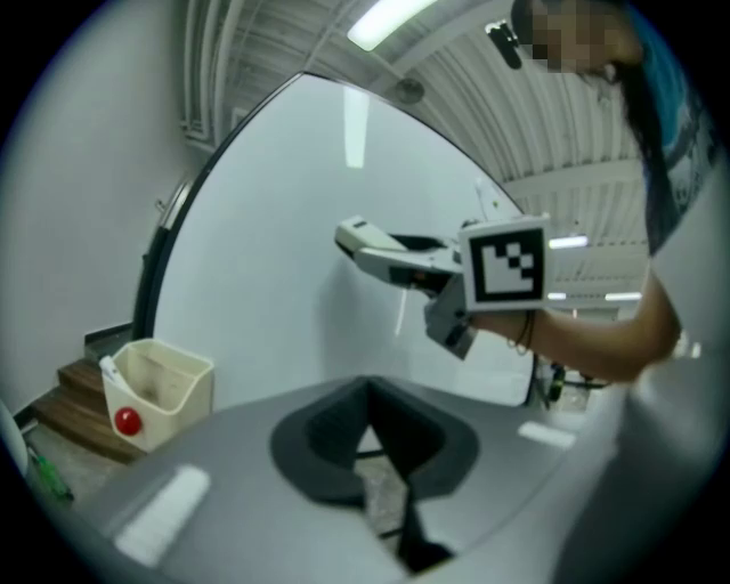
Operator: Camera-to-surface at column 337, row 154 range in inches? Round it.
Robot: 11 inches
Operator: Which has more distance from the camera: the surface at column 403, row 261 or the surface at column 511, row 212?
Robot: The surface at column 511, row 212
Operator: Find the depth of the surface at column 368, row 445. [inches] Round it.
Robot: 10 inches
